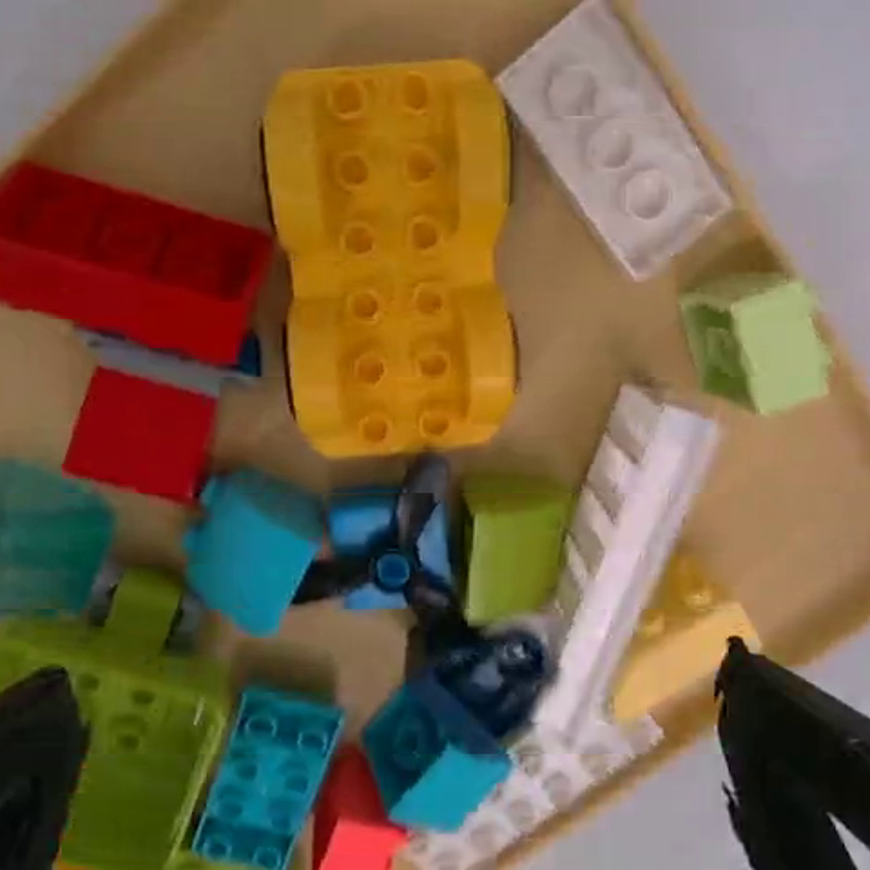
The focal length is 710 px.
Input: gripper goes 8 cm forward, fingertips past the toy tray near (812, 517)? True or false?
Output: false
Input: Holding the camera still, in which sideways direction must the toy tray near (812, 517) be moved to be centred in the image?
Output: left
